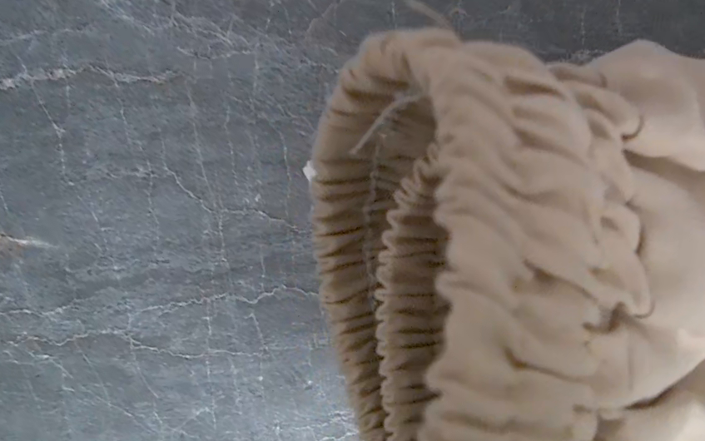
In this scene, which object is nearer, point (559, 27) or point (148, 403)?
point (559, 27)

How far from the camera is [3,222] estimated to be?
21.8 centimetres

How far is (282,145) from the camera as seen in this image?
0.207m

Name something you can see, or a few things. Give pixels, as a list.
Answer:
- gathered waistband [489,334]

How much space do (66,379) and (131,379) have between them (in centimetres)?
2.2

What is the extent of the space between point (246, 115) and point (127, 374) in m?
0.098

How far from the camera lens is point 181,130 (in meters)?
0.210

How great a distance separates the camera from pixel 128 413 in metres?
0.220

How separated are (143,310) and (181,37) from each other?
0.089m

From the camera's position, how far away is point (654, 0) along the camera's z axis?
19.1cm

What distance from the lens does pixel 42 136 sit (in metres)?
0.214

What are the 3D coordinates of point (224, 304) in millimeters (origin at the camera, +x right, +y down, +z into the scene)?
(-44, 30, 213)

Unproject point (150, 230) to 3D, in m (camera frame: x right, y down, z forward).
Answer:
(-0.067, 0.005, 0.214)

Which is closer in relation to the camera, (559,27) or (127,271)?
(559,27)

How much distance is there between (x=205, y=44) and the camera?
207mm

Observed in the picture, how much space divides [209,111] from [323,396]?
0.102m

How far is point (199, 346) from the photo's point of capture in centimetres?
21.6
